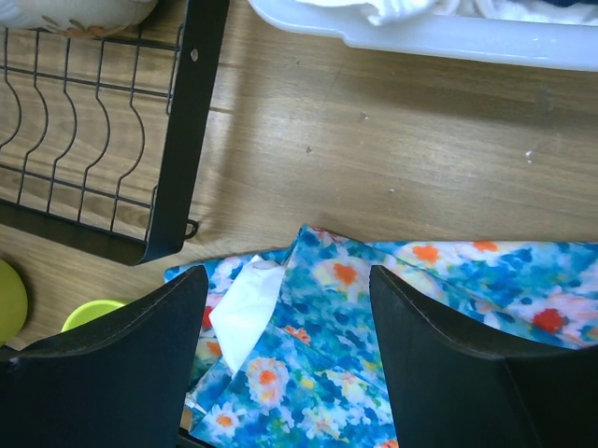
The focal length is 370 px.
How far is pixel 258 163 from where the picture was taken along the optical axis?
11.85 inches

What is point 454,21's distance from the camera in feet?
0.522

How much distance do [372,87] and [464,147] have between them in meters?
0.080

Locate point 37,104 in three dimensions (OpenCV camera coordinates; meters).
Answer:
(-0.249, -0.115, 0.342)

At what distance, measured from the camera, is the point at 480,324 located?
86mm

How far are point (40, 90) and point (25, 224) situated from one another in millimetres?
131

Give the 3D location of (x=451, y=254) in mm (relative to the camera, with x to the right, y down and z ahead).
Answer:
(105, 20, 257)

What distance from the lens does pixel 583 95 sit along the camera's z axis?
0.774 feet

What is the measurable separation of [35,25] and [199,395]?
0.995 ft

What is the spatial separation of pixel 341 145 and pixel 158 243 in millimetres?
155

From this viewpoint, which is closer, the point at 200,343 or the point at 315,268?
the point at 315,268

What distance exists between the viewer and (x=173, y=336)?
10.8cm

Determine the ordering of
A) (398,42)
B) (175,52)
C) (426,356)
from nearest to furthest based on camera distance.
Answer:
(426,356) < (398,42) < (175,52)

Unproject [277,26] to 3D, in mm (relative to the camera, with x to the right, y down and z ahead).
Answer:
(-12, -99, 182)

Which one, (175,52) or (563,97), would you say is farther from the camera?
(175,52)

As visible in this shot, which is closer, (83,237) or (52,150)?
(83,237)

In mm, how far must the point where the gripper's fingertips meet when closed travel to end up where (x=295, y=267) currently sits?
114

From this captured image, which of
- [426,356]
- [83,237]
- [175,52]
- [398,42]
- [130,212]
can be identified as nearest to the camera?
[426,356]

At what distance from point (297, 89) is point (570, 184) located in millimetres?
204

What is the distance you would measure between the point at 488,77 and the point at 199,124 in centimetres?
20.9

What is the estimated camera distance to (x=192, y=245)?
0.325 meters

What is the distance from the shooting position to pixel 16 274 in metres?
0.371

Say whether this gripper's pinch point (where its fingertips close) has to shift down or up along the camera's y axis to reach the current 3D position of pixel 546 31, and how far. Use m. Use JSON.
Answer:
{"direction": "up", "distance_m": 0.100}

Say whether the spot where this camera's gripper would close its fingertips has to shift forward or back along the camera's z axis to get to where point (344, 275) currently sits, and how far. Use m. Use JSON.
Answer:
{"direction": "forward", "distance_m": 0.111}

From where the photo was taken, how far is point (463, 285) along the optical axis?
265 mm

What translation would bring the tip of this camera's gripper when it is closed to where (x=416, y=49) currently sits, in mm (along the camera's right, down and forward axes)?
(58, -100, 15)

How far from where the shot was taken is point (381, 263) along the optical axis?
271 mm
